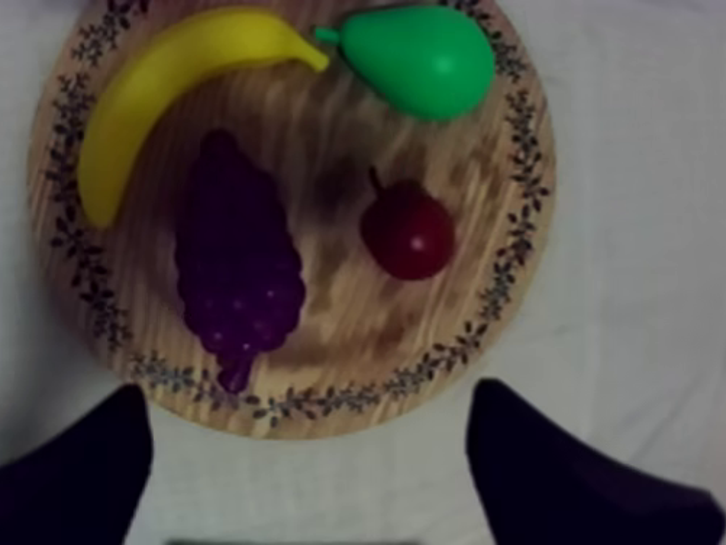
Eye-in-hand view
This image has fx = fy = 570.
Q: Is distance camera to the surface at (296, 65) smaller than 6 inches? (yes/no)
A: no
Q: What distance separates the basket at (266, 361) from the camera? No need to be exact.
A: not in frame
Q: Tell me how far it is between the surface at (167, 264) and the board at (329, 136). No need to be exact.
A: 4 inches
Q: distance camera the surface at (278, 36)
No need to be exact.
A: 10 inches
